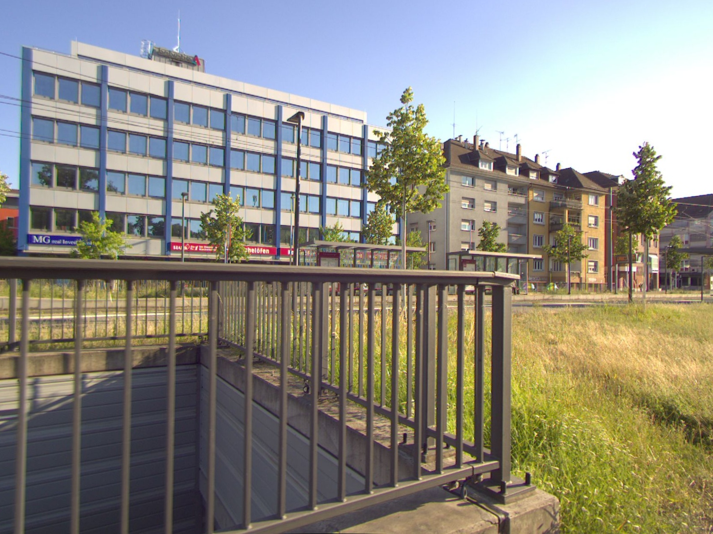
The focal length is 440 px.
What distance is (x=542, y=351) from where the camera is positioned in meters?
7.92

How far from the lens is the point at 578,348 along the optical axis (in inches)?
320

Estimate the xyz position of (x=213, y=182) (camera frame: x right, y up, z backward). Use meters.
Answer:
(-13.55, 7.67, -40.81)

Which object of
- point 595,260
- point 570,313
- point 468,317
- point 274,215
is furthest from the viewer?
point 595,260

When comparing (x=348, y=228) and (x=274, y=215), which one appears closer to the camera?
(x=274, y=215)

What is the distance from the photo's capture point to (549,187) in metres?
67.8

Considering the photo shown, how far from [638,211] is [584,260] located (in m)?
58.9

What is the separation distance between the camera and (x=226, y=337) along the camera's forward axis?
5.73m

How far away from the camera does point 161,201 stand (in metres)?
37.0

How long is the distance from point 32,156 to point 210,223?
2070 centimetres

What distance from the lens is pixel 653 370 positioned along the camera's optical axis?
5.98 m

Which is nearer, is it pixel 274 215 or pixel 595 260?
pixel 274 215

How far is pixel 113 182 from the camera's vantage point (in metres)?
40.1

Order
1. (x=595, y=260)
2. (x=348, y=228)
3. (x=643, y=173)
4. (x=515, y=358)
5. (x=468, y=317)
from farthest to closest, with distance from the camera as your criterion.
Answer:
(x=595, y=260), (x=348, y=228), (x=643, y=173), (x=515, y=358), (x=468, y=317)

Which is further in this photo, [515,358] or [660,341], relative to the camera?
[660,341]

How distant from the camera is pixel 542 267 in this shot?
6678 centimetres

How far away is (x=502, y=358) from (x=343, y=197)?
4171 cm

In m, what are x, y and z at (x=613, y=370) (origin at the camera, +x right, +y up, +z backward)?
(3.53, -1.38, -6.25)

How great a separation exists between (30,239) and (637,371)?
38.4m

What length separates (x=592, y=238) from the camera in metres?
69.7

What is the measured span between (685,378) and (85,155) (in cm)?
3940

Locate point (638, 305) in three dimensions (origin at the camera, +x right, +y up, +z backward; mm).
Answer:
(9506, -1266, -15350)

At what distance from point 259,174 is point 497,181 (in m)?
34.6
